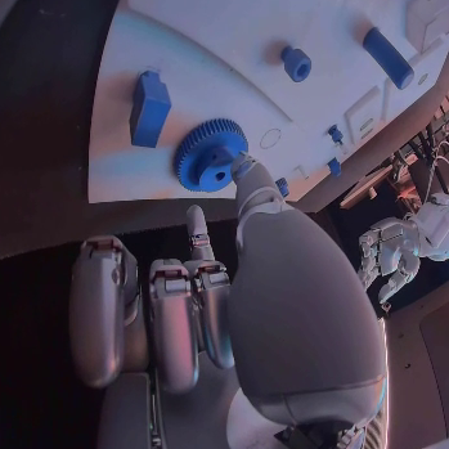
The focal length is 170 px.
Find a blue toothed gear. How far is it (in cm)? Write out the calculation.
Location: (203, 158)
Edges: (191, 189), (227, 119)
Size in the image = sqrt((227 - 191)^2 + (189 - 119)^2) = 79 px
Physical size: about 5.3 cm
Depth = focal length * physical size / size in the image = 170 * 5.3 / 79 = 11.4 cm
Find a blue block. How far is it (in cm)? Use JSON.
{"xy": [151, 98], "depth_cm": 5.5}
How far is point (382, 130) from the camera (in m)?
0.260
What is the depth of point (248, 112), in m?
0.118
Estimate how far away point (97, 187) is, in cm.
10.0
